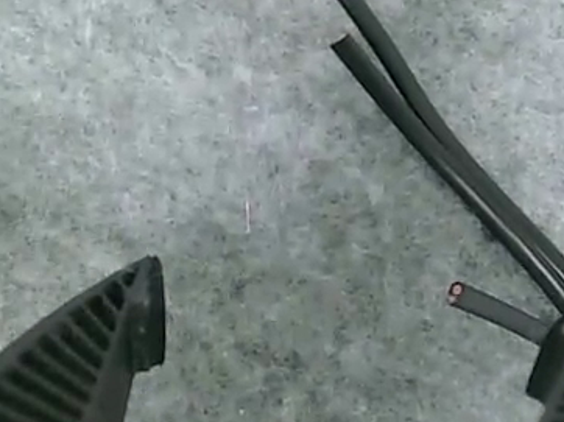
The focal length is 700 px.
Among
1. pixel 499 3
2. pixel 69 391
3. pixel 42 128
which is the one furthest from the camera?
pixel 499 3

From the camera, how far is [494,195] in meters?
0.174

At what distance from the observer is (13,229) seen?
14.8 cm

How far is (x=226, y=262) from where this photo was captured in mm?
158

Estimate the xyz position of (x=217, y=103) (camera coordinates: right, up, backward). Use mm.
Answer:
(-15, 25, -162)

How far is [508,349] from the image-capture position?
0.559 ft

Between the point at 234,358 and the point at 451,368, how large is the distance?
0.050m

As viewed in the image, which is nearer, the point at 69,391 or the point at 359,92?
the point at 69,391

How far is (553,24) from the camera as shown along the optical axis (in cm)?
18.5

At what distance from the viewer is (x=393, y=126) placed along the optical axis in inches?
6.75

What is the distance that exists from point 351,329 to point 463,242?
35 mm

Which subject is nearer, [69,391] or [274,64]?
[69,391]

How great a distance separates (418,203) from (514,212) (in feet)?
0.079

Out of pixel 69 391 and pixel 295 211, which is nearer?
pixel 69 391

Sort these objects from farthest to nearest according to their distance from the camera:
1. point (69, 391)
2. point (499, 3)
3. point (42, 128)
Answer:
1. point (499, 3)
2. point (42, 128)
3. point (69, 391)

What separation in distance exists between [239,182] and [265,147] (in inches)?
0.42

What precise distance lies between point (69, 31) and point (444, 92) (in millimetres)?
92

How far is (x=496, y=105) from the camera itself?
17.8 centimetres

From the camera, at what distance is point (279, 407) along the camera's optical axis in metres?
0.156

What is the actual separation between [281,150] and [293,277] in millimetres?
30

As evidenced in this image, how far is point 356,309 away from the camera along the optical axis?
6.43 inches

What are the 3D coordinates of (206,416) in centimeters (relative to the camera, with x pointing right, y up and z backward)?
(-1.6, -4.4, -15.3)

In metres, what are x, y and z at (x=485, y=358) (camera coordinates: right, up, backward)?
(0.046, -0.034, -0.169)
